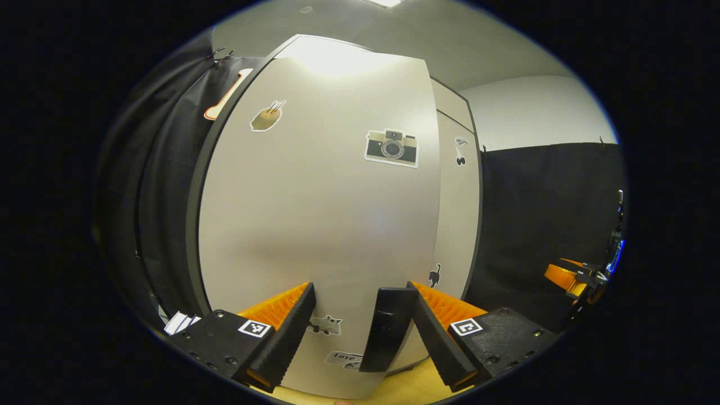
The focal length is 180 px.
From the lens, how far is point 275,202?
134 millimetres

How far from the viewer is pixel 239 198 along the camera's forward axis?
5.05 inches

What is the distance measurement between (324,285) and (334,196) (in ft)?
0.28

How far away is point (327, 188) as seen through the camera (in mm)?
143

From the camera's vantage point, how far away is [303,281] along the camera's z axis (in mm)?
131

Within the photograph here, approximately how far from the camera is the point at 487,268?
517 millimetres

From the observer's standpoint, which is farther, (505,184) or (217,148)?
(505,184)

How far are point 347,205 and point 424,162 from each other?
86 mm

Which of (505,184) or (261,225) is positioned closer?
(261,225)

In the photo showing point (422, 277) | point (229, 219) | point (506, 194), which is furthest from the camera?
point (506, 194)

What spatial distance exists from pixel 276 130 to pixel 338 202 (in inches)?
3.84

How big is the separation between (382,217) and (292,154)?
9.8cm

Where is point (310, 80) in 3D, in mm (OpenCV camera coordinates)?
(-55, -162, 153)

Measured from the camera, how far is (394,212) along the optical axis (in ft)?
0.49

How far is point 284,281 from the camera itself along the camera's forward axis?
128 millimetres

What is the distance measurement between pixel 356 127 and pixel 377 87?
0.08m

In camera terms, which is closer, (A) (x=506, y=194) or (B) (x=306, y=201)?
(B) (x=306, y=201)

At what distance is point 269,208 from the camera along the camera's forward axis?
13.3 cm

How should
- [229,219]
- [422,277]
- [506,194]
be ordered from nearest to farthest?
[229,219]
[422,277]
[506,194]

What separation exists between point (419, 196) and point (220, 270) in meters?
0.20

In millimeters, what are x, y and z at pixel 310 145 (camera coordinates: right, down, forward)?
(-42, -59, 144)

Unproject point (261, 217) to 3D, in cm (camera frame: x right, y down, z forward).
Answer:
(-7.9, 1.1, 13.1)

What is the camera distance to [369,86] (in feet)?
0.54
